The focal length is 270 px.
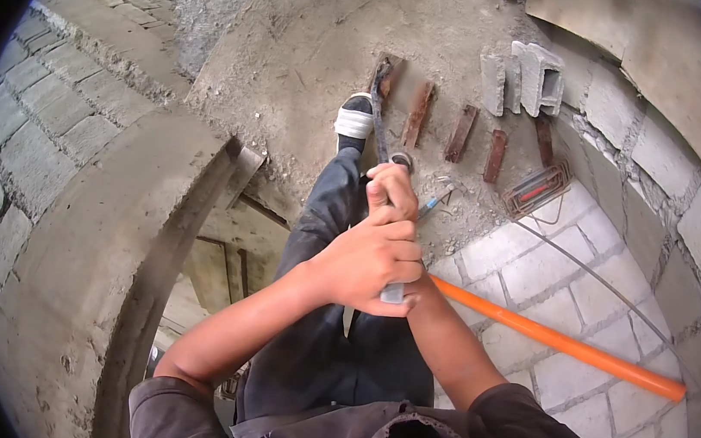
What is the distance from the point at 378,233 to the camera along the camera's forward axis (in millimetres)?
270

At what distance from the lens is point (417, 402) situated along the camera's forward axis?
41.1 centimetres

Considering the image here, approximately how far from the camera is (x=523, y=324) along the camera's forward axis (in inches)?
31.08

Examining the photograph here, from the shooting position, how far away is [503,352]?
0.802 m

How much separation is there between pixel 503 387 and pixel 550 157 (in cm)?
94.8

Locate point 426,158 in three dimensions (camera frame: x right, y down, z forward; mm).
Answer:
(277, -222, 926)

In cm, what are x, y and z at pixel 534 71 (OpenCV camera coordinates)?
(49.3, -41.5, 51.1)

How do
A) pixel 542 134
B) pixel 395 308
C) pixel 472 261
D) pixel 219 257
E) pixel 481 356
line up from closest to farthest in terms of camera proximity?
pixel 395 308
pixel 481 356
pixel 542 134
pixel 472 261
pixel 219 257

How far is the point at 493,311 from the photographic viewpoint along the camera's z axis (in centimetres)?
89.9

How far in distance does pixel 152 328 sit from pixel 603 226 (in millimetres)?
1490

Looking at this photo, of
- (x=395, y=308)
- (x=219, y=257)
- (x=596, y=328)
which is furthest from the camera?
(x=219, y=257)

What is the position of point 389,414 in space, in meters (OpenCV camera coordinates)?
(0.029, 0.154, 0.165)

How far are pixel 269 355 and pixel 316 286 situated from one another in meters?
0.215

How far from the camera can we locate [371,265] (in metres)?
0.259

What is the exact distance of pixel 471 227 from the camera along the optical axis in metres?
1.151

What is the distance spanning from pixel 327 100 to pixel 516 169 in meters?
0.792

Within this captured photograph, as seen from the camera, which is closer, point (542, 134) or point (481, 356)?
point (481, 356)

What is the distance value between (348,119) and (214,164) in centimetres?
45.1

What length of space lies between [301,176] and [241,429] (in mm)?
851

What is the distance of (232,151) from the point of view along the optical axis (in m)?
0.889

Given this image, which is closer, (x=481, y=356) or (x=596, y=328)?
(x=481, y=356)

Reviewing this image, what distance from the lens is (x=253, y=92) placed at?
0.772 metres

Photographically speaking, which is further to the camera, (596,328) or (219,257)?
(219,257)
